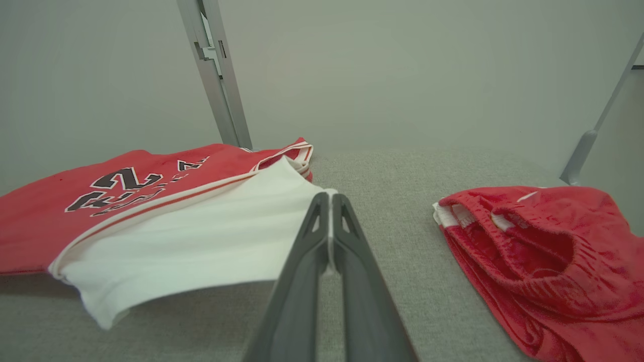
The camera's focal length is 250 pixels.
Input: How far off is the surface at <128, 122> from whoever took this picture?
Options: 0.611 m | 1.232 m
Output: 0.611 m
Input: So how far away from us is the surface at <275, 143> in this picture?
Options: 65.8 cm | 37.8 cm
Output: 65.8 cm
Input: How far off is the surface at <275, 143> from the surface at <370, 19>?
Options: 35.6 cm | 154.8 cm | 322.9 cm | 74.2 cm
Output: 35.6 cm
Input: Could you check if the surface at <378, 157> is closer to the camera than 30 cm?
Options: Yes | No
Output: No
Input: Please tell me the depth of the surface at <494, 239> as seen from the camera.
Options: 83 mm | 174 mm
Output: 174 mm
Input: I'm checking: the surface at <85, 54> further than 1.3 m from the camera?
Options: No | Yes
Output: No
